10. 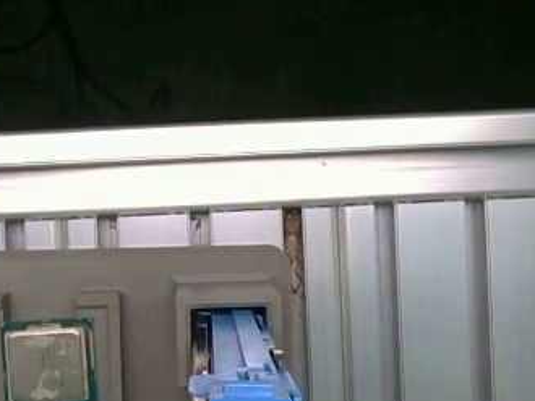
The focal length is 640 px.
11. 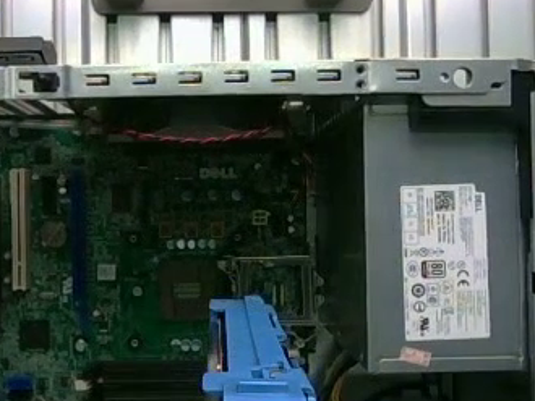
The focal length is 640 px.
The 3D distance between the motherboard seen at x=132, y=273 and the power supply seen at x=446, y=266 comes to 224mm.
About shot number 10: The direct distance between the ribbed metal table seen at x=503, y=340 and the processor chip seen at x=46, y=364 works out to 196mm.
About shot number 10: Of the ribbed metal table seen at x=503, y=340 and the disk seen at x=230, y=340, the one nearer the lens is the disk.
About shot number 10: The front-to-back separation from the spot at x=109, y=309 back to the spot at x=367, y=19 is 876mm.
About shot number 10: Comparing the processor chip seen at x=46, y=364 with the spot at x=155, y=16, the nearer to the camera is the processor chip seen at x=46, y=364.
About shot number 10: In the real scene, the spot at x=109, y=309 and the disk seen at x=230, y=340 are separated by 80mm, point to point.
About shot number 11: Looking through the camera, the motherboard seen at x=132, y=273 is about 451mm away.
